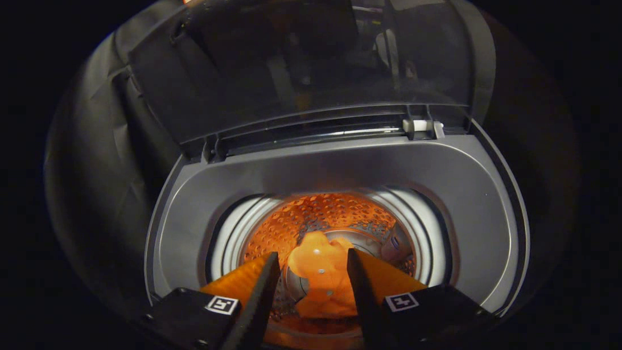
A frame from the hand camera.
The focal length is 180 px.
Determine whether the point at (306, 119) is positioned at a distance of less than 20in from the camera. yes
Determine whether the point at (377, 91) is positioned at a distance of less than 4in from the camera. no
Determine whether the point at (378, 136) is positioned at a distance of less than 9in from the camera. yes
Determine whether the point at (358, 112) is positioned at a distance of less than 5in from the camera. no
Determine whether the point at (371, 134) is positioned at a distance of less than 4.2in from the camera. no
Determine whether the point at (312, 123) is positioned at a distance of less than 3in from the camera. no
